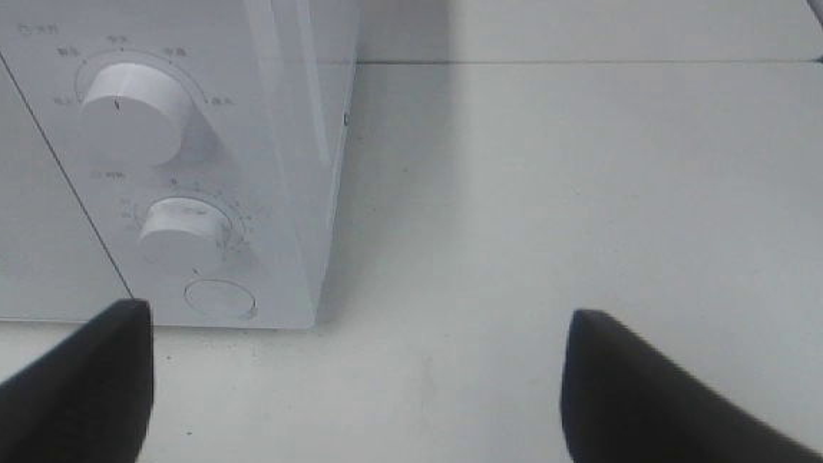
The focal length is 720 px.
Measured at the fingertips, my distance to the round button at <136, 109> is 0.16 meters.
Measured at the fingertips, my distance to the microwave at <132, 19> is 0.16 meters.
